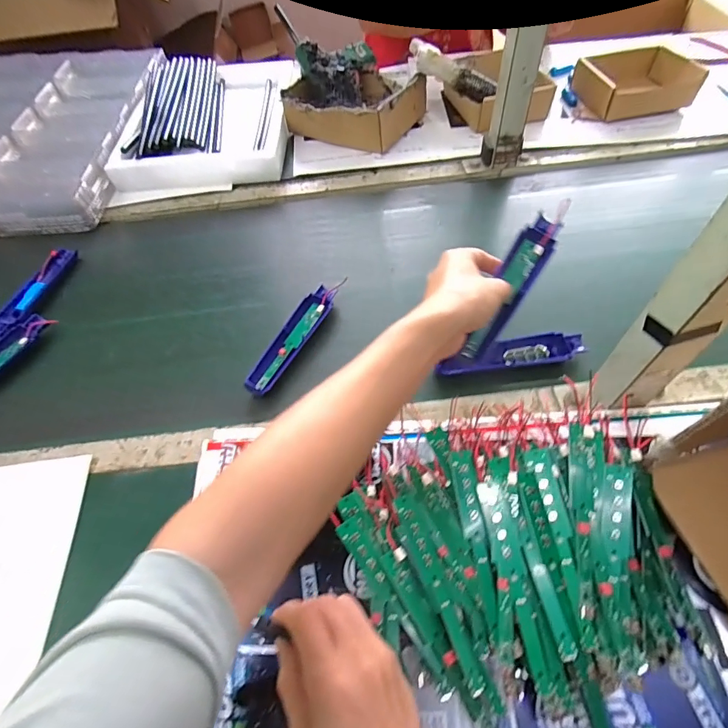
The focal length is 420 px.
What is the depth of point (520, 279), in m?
0.405
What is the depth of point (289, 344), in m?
0.502
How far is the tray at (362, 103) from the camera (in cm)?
77.1
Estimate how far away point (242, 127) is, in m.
0.755
